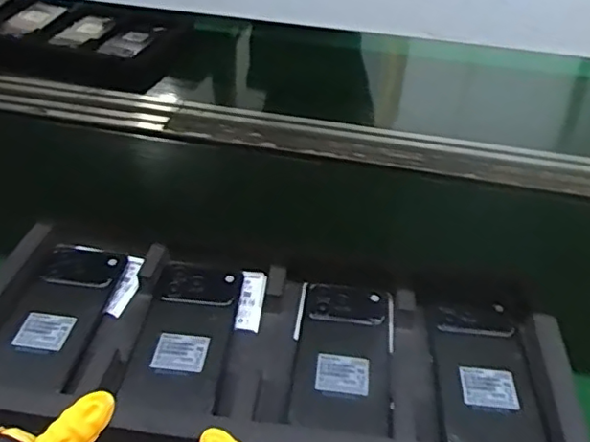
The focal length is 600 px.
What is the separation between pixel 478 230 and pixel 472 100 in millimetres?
1470

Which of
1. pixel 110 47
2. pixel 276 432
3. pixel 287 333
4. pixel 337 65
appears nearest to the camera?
pixel 276 432

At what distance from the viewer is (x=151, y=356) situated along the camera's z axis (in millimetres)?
473

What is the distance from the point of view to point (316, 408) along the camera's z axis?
1.465ft

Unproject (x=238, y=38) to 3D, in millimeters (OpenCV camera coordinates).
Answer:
(-122, -398, 1299)

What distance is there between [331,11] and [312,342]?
0.279 meters

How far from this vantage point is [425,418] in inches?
17.15

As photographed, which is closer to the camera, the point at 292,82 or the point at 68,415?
the point at 68,415

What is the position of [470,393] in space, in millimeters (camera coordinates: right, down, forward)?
(135, 133, 459)

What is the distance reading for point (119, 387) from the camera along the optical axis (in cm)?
44.4

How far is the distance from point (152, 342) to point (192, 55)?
2.953 feet

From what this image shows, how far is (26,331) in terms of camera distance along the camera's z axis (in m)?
0.479

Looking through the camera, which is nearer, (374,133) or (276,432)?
(276,432)

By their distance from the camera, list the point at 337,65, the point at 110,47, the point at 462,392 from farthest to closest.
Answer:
the point at 337,65, the point at 110,47, the point at 462,392

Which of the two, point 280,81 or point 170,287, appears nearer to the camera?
point 170,287

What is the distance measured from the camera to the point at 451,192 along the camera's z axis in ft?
2.758

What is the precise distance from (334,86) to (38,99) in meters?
0.667

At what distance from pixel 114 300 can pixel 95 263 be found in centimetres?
4.2

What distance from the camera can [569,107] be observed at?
2521 millimetres

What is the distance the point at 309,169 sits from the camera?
84.9 centimetres

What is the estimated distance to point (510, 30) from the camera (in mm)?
295

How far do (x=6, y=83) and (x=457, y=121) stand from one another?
5.468ft

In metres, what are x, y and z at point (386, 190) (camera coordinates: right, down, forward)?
(0.131, -0.043, 0.854)
